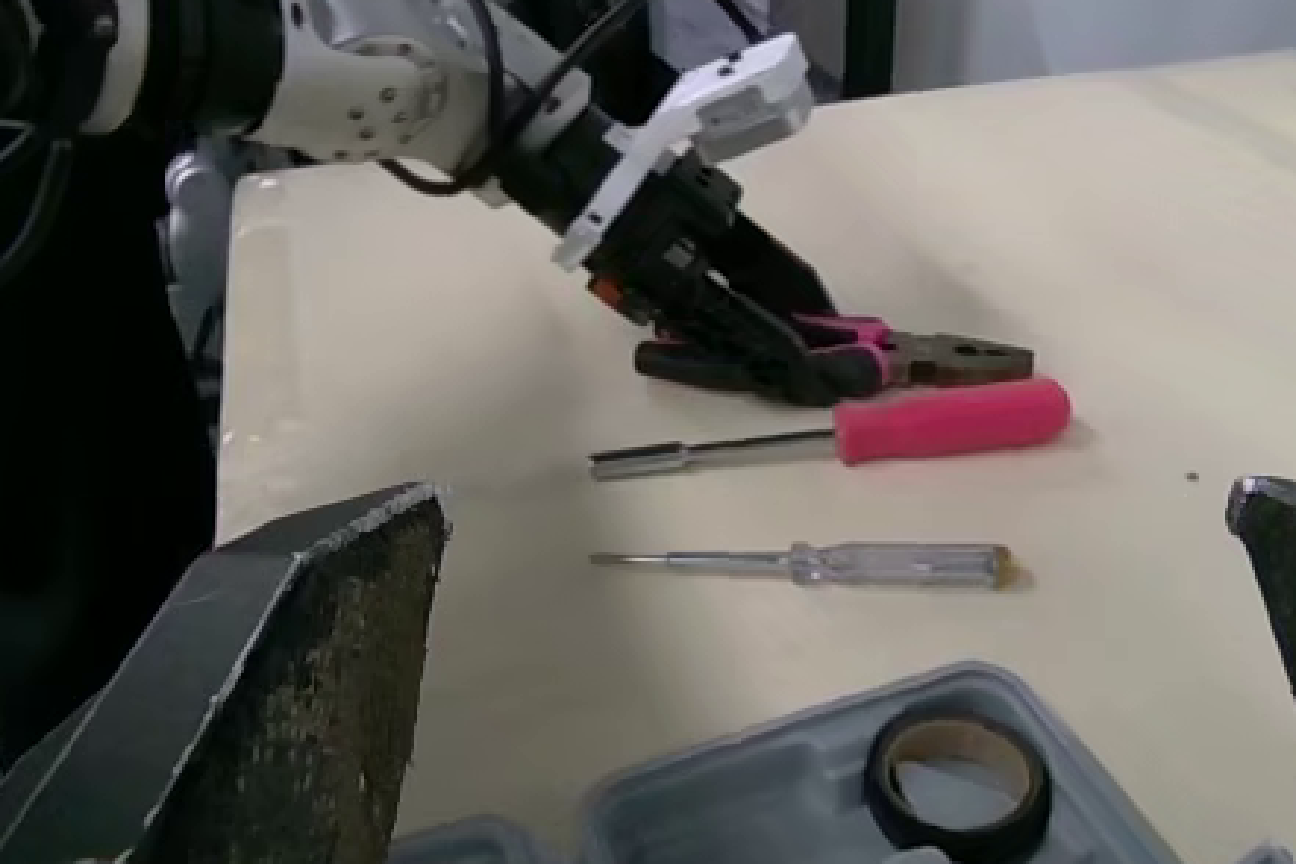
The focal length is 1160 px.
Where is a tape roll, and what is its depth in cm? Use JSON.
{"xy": [927, 736], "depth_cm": 29.4}
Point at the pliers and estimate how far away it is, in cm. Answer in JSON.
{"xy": [862, 360], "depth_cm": 43.4}
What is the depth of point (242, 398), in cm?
47.0
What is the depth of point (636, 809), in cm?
27.6
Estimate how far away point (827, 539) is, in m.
0.379
